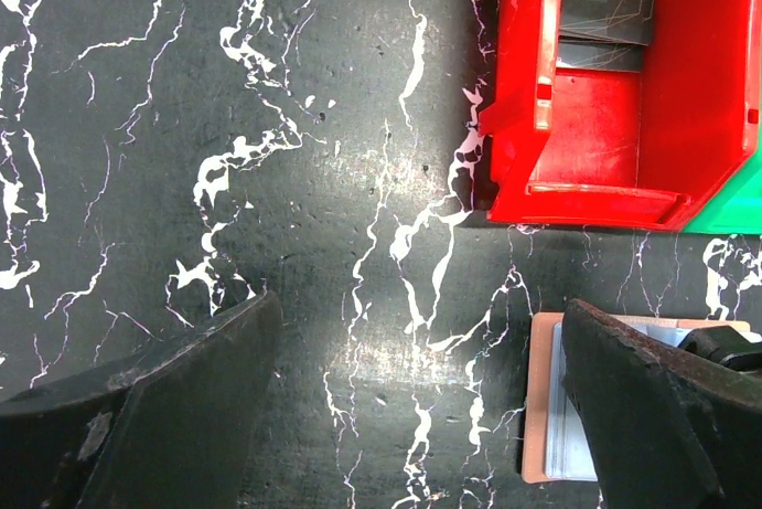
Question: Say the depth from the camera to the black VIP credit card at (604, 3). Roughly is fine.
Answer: 278 mm

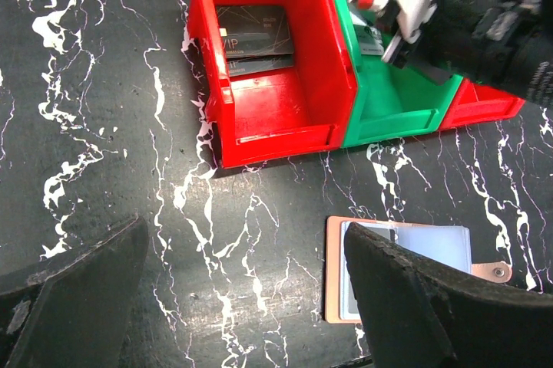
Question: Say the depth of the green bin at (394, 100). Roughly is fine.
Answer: 385 mm

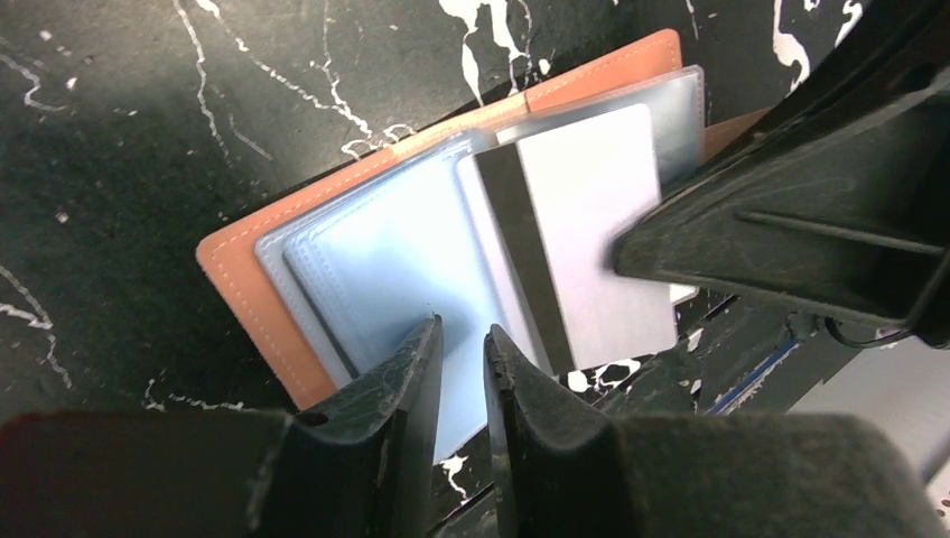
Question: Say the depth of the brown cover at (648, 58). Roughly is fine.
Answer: 165 mm

